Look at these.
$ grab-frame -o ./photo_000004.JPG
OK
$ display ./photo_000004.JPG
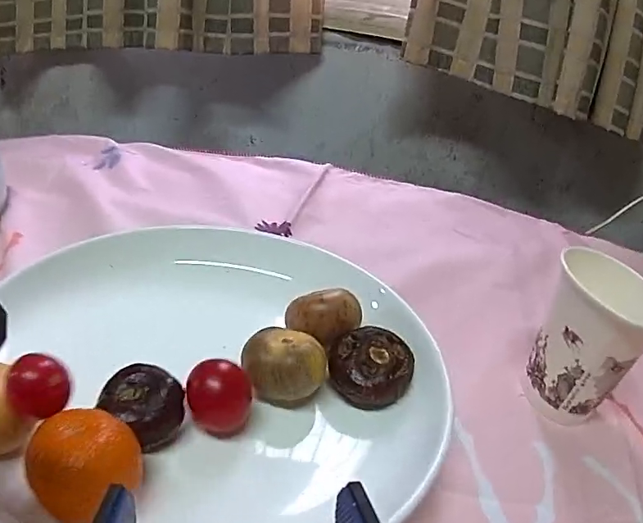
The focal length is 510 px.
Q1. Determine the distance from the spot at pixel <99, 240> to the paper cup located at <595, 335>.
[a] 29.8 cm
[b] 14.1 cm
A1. a

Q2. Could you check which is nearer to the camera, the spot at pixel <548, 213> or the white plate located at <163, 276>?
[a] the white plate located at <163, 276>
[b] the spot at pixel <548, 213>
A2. a

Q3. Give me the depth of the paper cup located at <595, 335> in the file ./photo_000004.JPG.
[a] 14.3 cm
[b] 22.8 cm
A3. b

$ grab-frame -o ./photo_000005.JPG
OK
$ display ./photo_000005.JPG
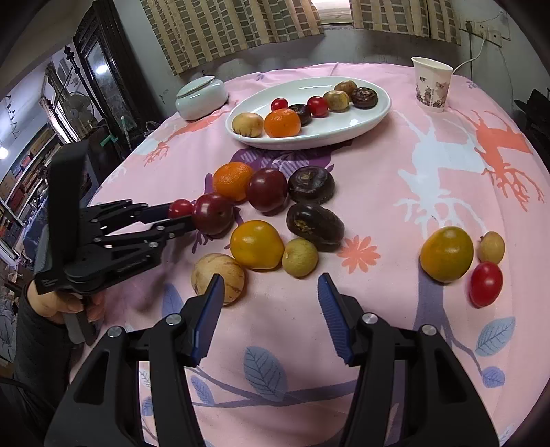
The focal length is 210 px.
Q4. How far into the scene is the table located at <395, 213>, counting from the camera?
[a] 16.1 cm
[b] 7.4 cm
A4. a

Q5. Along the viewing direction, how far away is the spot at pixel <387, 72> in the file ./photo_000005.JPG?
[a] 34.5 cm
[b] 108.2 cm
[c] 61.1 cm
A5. a

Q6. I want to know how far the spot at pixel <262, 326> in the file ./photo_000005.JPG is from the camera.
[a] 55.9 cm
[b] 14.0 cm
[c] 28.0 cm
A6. b

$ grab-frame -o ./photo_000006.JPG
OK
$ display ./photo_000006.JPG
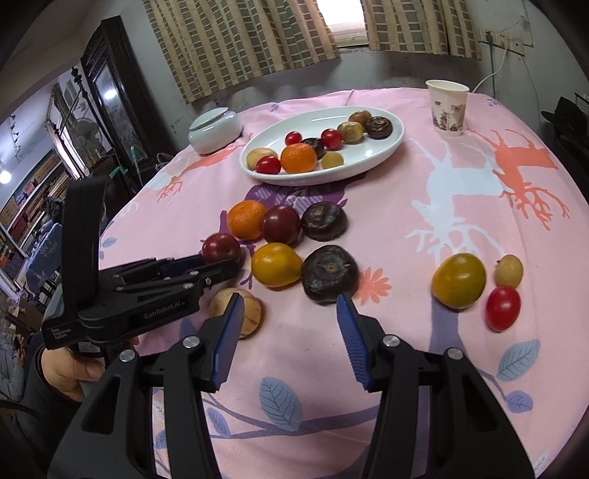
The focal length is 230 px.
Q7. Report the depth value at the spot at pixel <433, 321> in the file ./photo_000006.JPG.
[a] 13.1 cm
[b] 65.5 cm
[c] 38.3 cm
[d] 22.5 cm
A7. a

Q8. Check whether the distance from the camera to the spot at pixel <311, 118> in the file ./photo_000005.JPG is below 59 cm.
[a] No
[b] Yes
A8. b

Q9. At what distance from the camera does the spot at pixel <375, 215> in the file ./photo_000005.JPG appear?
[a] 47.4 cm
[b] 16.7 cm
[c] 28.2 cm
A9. b

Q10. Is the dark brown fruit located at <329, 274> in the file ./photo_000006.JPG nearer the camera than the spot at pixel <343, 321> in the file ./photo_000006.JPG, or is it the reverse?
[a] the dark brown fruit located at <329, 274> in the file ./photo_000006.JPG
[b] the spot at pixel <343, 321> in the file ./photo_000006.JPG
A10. b

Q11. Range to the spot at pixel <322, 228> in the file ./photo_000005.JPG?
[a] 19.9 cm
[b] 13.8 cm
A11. b

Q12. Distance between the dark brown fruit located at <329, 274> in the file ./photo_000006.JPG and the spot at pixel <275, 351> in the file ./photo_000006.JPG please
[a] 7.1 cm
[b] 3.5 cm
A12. a

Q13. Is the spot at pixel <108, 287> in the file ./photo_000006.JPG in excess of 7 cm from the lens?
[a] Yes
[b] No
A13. a

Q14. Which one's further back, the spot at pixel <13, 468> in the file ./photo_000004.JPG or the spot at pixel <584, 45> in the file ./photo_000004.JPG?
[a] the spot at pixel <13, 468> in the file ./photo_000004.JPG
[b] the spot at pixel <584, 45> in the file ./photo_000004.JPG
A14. b

